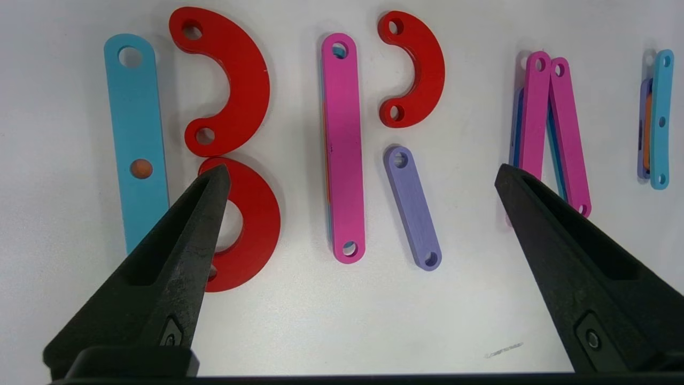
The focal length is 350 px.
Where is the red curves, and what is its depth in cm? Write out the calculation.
Position in the image: (257, 224)
Opposite edges: (237, 161), (245, 282)
Apparent size = sqrt((245 - 237)^2 + (282 - 161)^2) = 121 px
Real size ≈ 6.5 cm
Distance = focal length * real size / apparent size = 350 * 6.5 / 121 = 18.8 cm
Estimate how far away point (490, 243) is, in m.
0.257
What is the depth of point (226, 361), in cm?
19.6
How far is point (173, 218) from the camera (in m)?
0.090
